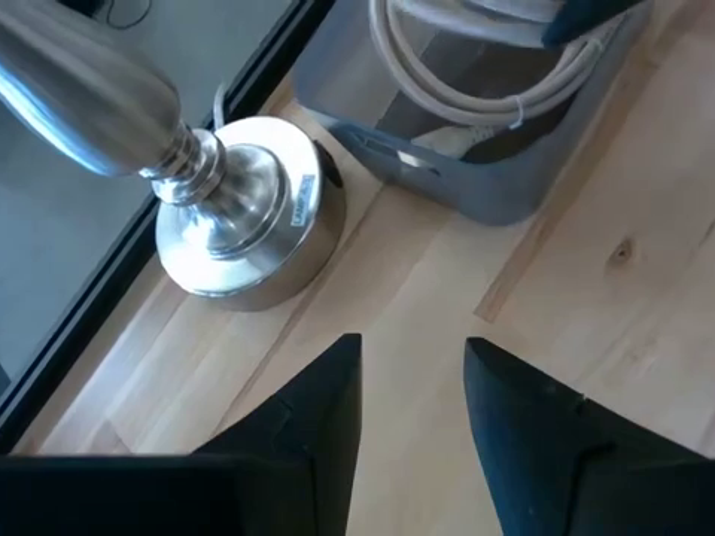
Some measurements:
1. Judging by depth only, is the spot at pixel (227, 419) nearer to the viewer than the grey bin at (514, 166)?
No
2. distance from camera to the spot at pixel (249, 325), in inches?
That's 12.7 inches.
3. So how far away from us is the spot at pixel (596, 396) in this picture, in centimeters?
I'd say 23.1 centimeters.
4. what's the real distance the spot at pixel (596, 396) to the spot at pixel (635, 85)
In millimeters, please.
181 millimeters
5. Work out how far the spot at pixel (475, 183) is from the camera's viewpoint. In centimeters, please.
Around 23.5 centimeters.
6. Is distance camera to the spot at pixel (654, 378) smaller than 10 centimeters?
No
